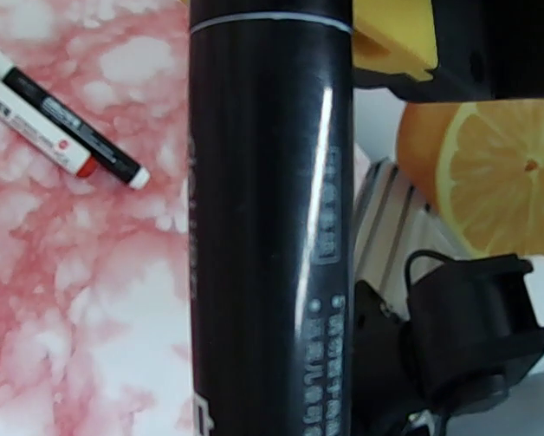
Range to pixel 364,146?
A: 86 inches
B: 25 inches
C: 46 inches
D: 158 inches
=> B: 25 inches
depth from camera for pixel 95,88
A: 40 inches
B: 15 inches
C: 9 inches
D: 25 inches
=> B: 15 inches
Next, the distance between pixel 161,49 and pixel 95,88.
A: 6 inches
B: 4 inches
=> B: 4 inches
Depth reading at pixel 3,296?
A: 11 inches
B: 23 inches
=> A: 11 inches
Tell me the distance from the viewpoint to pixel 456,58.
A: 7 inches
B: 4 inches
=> B: 4 inches
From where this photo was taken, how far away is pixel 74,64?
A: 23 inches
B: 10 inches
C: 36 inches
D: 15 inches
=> D: 15 inches
